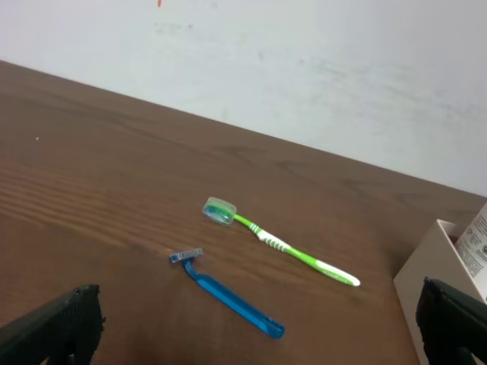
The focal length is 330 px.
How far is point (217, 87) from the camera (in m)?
0.577
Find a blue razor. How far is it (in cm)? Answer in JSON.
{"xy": [252, 314], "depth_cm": 28.0}
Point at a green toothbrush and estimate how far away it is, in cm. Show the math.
Position in the image: (220, 211)
Edge pixels: (205, 203), (358, 280)
Size in the image = sqrt((358 - 205)^2 + (280 - 203)^2) = 171 px
Actual size: about 18.3 cm
Depth = focal length * actual size / size in the image = 330 * 18.3 / 171 = 35.3 cm
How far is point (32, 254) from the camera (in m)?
0.279
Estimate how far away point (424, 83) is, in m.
0.549
